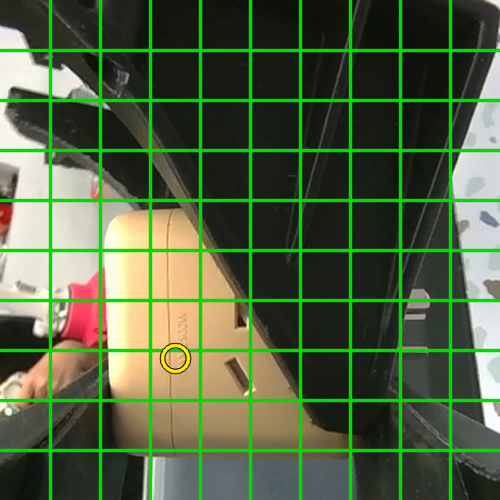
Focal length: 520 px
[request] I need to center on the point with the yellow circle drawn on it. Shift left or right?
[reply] left
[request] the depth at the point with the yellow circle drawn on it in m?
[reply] 0.111 m
